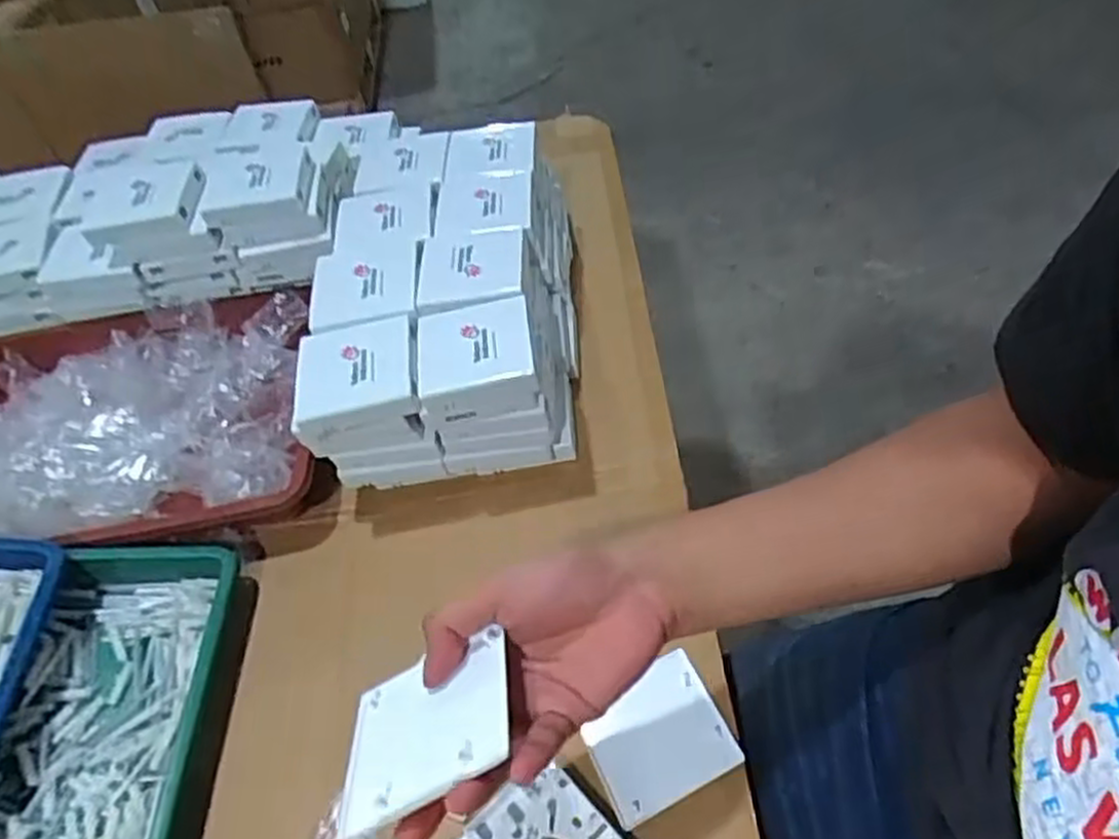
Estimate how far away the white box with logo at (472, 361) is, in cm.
60.6
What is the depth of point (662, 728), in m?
0.505
